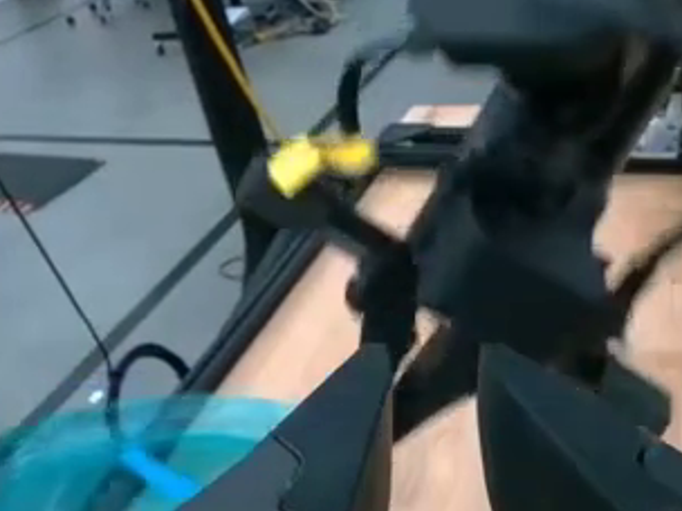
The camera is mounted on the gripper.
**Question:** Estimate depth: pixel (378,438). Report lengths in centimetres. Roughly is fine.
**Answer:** It's roughly 8 cm from the lens.

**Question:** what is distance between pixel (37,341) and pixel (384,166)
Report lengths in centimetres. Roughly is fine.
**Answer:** roughly 178 cm

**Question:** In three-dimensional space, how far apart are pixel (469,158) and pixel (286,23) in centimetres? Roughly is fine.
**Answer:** Roughly 473 cm.

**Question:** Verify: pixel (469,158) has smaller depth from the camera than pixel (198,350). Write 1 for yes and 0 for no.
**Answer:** 1

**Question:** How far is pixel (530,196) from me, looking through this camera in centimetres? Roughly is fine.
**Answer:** Somewhere near 25 cm.

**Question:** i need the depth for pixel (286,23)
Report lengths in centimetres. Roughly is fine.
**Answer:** Roughly 474 cm from the viewpoint.

